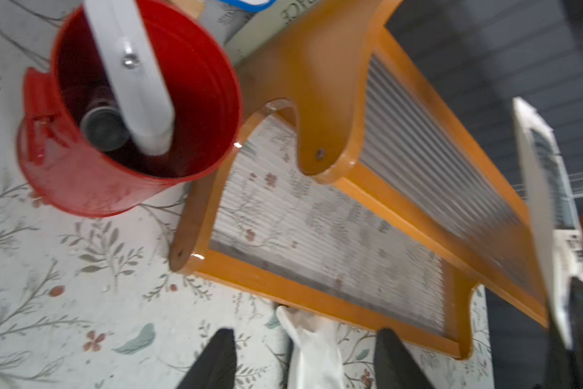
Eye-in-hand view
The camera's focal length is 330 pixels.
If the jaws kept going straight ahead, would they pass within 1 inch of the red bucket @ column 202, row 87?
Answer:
no
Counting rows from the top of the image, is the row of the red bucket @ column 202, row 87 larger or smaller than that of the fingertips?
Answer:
smaller
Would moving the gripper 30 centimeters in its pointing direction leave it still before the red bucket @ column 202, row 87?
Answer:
no
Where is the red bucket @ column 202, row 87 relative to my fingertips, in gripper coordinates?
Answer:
6.7 centimeters left / 2.5 centimeters up / 15.7 centimeters forward
